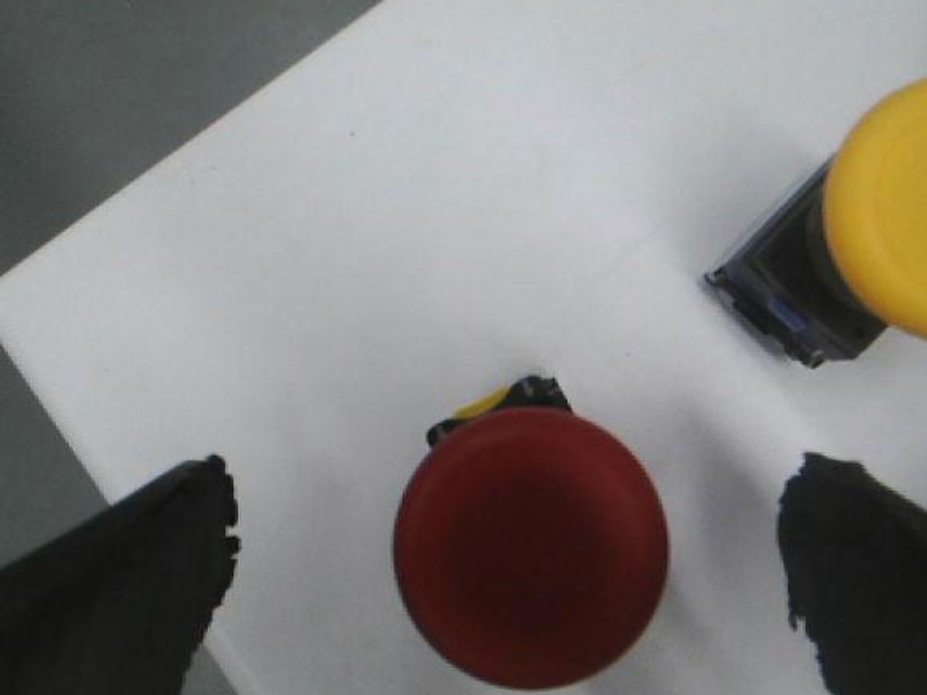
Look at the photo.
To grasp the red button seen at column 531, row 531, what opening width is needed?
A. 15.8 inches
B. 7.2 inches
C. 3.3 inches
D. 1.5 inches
D. 1.5 inches
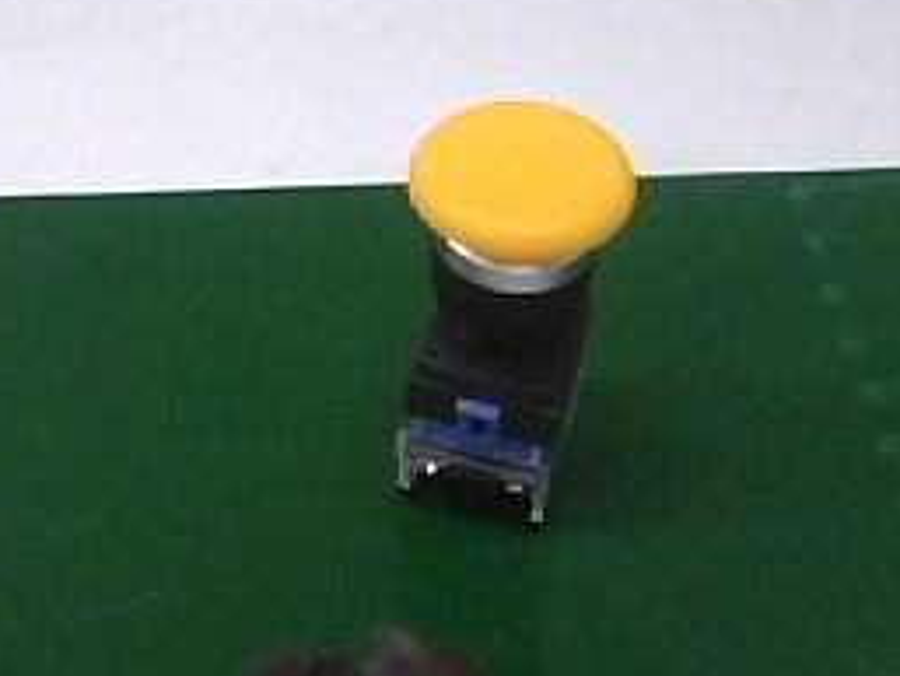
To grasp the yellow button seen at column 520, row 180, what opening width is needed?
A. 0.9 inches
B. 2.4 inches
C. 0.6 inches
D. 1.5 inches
D. 1.5 inches
